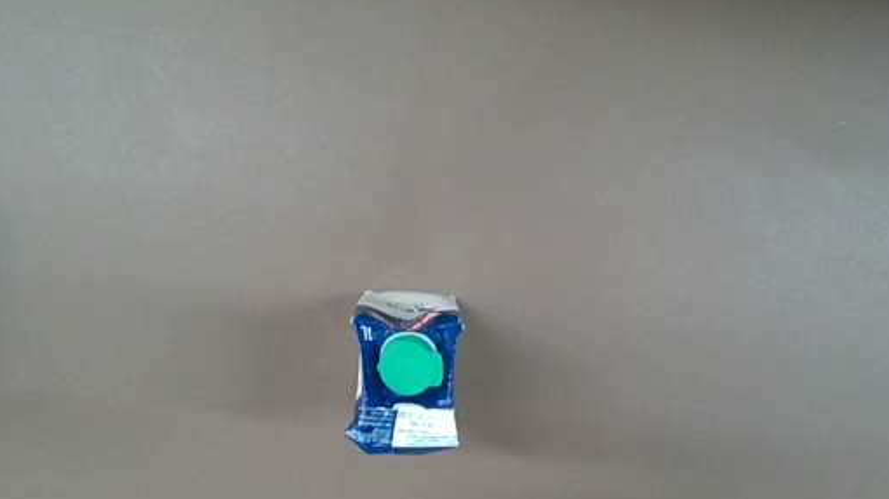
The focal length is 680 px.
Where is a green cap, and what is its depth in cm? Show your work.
Position in the image: (409, 367)
Opposite edges: (410, 332), (410, 395)
Size in the image = 395 - 332 = 63 px
Real size ≈ 3.3 cm
Depth = focal length * real size / size in the image = 680 * 3.3 / 63 = 35.6 cm
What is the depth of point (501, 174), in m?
0.545
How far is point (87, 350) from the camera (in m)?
0.554
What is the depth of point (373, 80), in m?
0.536
